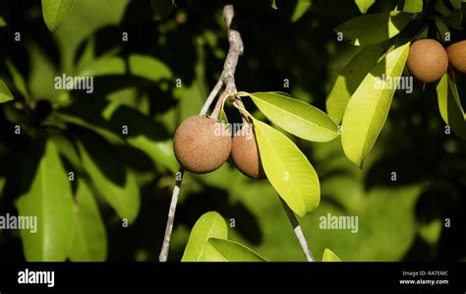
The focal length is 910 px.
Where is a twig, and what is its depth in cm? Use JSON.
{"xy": [213, 93], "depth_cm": 77.2}
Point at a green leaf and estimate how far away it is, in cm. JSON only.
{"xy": [371, 106], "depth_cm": 83.1}
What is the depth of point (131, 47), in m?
1.066
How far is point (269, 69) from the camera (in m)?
1.072
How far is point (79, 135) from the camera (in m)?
1.001
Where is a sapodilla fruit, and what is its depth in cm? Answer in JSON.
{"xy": [202, 144], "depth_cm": 77.1}
